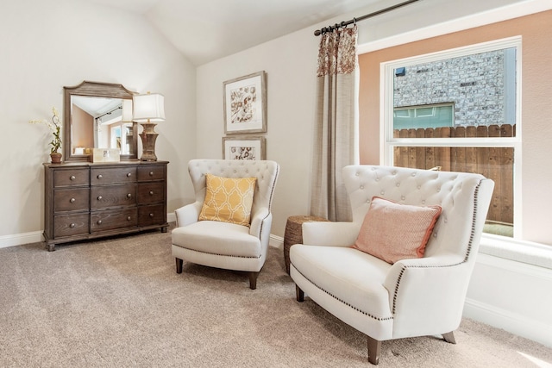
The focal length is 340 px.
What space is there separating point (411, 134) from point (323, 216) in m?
1.04

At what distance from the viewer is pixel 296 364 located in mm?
1723

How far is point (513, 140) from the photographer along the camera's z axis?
7.75 ft

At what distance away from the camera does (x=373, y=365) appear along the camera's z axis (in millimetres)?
1717

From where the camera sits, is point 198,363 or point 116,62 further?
point 116,62

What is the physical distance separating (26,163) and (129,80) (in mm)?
1550

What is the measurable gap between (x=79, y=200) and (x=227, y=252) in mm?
2056

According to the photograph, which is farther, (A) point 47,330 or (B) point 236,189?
(B) point 236,189

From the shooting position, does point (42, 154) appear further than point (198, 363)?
Yes

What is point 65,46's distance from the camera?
12.9 ft

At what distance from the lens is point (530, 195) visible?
230 centimetres

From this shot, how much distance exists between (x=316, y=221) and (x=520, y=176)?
4.90 feet

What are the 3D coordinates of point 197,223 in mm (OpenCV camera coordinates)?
(-683, 347, 3000)

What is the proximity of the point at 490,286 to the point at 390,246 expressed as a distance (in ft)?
2.52

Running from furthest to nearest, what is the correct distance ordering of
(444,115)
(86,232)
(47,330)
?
(86,232) > (444,115) > (47,330)

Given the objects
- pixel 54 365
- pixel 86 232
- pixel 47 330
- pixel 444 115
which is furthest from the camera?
pixel 86 232

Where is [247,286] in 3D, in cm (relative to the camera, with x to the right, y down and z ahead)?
(-22, 80, 266)

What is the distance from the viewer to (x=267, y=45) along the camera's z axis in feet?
12.5

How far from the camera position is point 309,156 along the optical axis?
3.42 m

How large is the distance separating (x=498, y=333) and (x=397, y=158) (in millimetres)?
1540

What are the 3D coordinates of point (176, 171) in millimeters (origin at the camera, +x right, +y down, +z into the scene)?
(-1452, -176, 4996)

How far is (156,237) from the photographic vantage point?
408 cm

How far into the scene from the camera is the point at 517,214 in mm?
2385
